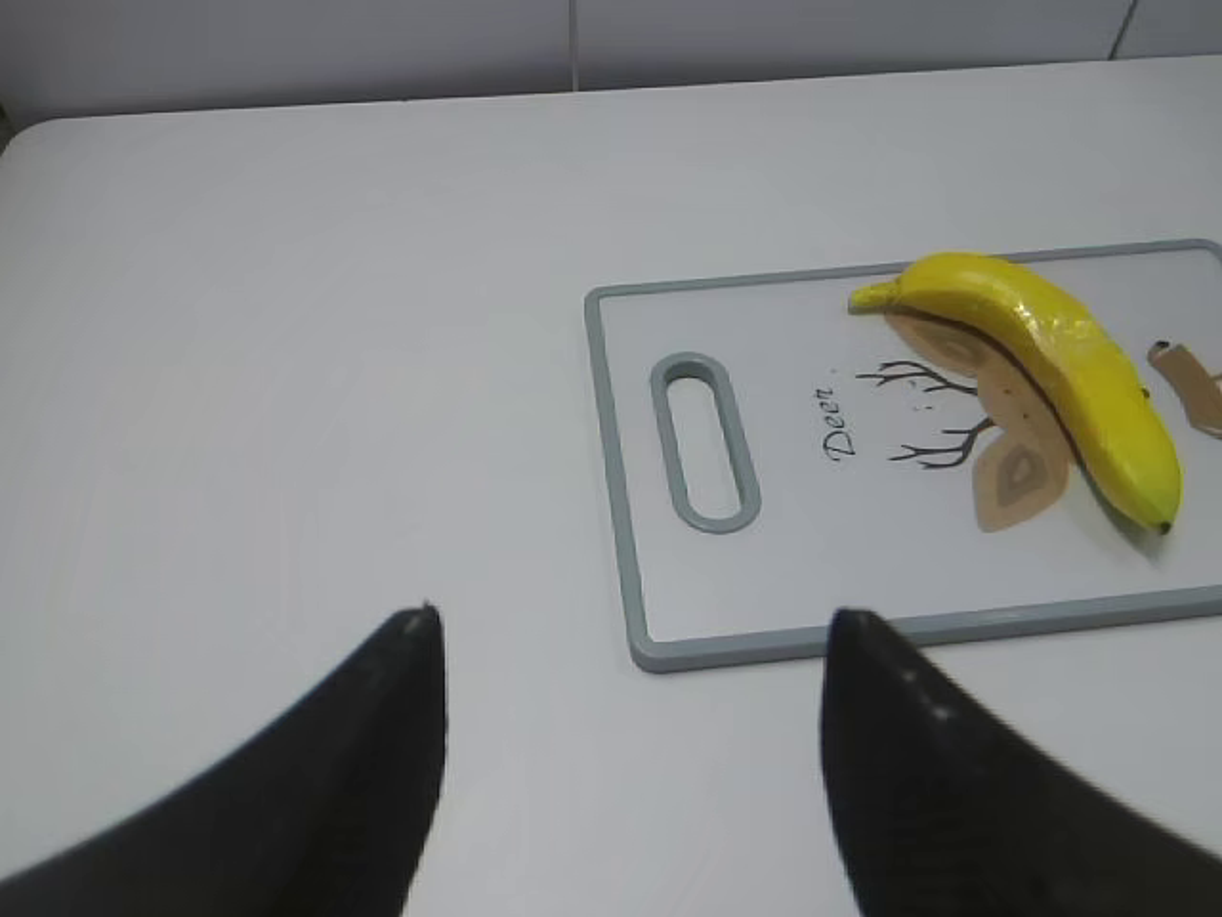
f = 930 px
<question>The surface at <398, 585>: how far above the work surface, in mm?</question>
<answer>Roughly 0mm</answer>
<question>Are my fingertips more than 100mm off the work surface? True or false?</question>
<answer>True</answer>
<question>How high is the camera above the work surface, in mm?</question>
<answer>Roughly 343mm</answer>
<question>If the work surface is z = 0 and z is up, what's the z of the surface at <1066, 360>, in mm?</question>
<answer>Roughly 32mm</answer>
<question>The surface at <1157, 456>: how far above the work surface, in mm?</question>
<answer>Roughly 30mm</answer>
